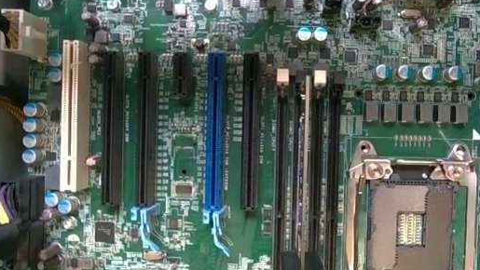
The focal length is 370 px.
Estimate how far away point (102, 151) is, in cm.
21.3
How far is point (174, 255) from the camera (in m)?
0.22
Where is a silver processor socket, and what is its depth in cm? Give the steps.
Pixel: (412, 228)
Endpoints: (344, 224), (475, 228)
Size in the image = sqrt((475 - 344)^2 + (228 - 224)^2) = 131 px
Physical size ≈ 7.8 cm
Depth = focal length * physical size / size in the image = 370 * 7.8 / 131 = 22.0 cm
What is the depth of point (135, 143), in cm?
21.7
